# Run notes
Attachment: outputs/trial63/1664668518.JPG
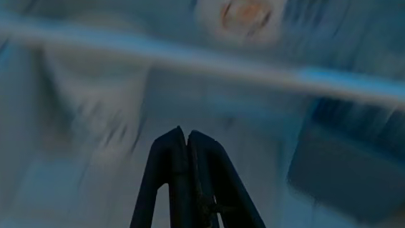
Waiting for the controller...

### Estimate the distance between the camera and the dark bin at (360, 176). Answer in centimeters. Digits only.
30.2

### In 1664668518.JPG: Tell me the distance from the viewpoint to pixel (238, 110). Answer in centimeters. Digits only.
40.9

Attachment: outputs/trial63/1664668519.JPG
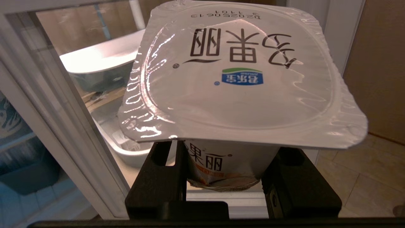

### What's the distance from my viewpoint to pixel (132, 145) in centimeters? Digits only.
56.4

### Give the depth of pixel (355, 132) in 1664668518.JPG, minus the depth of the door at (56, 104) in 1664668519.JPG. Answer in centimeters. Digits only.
6.0

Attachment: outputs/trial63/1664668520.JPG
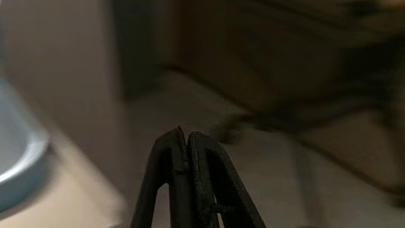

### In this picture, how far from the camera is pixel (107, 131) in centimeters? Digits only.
144.0

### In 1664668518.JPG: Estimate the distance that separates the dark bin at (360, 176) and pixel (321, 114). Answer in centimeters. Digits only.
4.7

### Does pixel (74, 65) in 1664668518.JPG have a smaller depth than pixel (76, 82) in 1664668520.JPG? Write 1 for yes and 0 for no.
1

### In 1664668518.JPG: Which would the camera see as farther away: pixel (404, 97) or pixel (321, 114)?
pixel (321, 114)

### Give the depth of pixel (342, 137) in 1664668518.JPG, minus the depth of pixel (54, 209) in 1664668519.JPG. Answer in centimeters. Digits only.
-10.2

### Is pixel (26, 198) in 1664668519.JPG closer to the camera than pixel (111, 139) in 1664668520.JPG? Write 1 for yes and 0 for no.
1

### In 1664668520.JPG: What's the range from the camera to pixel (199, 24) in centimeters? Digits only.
245.1

